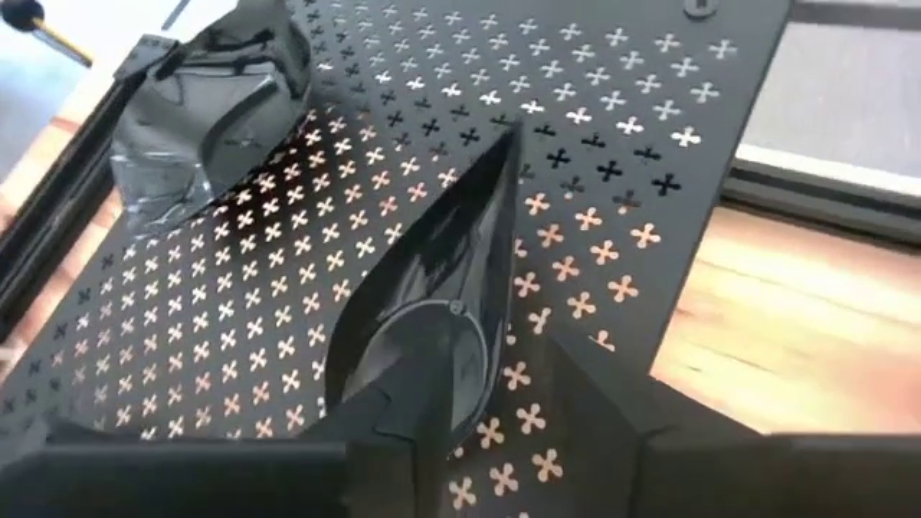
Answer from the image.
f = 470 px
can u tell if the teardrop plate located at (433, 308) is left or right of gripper left
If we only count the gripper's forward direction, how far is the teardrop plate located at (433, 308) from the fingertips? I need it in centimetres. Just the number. 2.2
